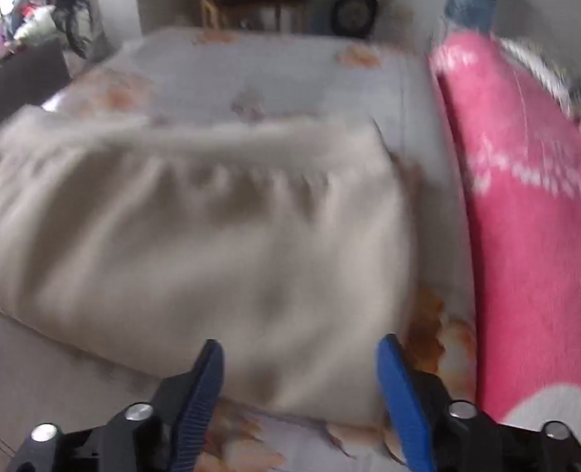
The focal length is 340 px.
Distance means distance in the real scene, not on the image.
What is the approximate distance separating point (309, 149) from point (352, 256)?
0.333 ft

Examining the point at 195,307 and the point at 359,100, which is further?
the point at 359,100

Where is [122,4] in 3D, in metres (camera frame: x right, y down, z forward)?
(-0.858, -1.205, 1.305)

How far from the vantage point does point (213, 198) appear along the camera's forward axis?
22.7 centimetres

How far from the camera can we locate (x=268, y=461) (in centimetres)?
15.1

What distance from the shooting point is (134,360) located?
0.168 metres

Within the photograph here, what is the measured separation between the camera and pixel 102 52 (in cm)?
152.8

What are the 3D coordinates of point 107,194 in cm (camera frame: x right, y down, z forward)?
(-13.0, -3.1, 21.9)

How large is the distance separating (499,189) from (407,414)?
273 mm

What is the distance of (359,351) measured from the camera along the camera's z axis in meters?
0.164

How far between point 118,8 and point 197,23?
0.494 metres

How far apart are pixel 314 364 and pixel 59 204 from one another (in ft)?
0.658

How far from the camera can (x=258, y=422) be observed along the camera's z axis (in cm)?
16.6

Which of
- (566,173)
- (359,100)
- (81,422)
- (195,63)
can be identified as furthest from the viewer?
(195,63)

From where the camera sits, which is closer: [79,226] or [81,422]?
[81,422]

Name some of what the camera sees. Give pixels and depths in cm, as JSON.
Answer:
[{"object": "rolled pink blanket", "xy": [570, 284], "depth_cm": 18.7}]

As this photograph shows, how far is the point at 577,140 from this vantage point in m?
0.347

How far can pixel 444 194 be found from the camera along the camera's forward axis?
0.271 meters
